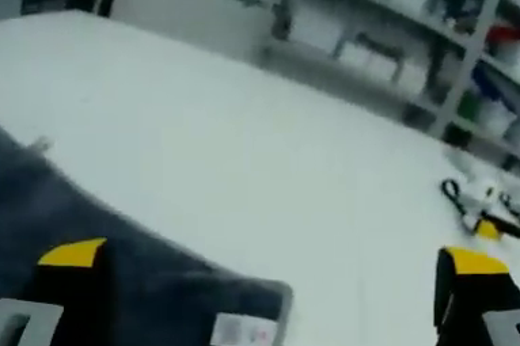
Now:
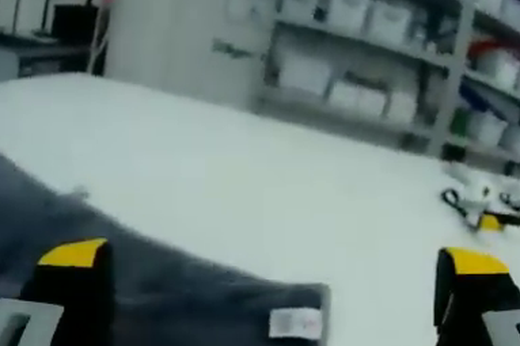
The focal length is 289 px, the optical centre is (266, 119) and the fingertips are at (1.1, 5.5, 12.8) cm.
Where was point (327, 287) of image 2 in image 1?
[288, 287]
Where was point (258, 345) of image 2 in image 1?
out of view
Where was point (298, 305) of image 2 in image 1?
[250, 313]
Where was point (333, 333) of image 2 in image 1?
[286, 344]
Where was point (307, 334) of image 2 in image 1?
out of view
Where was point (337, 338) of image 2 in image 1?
out of view
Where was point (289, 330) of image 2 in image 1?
[235, 341]
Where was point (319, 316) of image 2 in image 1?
[273, 327]
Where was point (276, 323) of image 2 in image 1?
[221, 330]
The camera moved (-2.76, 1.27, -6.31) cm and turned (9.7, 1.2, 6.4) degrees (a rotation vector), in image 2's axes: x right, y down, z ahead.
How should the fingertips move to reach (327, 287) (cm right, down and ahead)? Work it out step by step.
In image 1: (288, 287)
Lens distortion: large, but it mostly cancels out here
With the camera's turn undone = (288, 287) rotated by (-9.7, -1.2, -6.4) degrees = (308, 356)
Shift in y = 356 - 287 = 69 px
Pixels from centre = 356 - 119 = 237 px
Depth = (focal length * move down - pixels from centre * move ahead) / shift = (289 * 1.27 - 237 * (-6.31)) / 69 = (367.03 - (-1495.47)) / 69 = 1862.5 / 69 = 27.0 cm
Right of the camera: about 6.6 cm
Down from the camera: about 18.2 cm
Offset = (right, down, depth) - fingertips = (6.6, 18.2, 27.0) - (1.1, 5.5, 12.8) = (5.5, 12.7, 14.2) cm
Between the fingers? no
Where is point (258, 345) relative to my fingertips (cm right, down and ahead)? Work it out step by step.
In image 1: out of view, so can't triangulate
Depth: about 19.6 cm
Right of the camera: about -0.7 cm
Down from the camera: about 19.9 cm
Offset = (right, down, depth) - fingertips = (-0.7, 19.9, 19.6) - (1.1, 5.5, 12.8) = (-1.8, 14.4, 6.8) cm
Between the fingers? no
